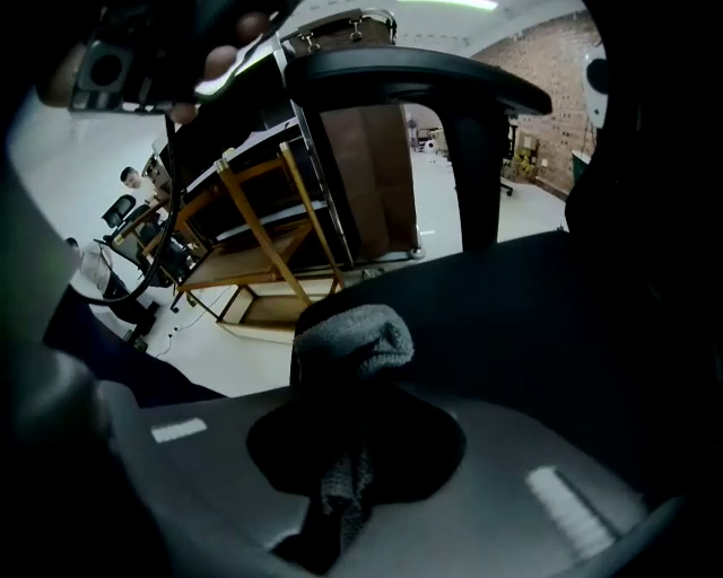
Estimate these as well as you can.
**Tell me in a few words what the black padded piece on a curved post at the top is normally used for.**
resting an arm

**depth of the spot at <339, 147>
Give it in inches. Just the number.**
17.2

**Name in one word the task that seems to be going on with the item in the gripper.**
Wiping

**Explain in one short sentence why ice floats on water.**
Ice floats because it is less dense than liquid water.

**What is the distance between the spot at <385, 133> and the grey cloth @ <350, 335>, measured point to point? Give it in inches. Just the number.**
23.3

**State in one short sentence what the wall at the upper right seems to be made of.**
The wall seems to be made of brick.

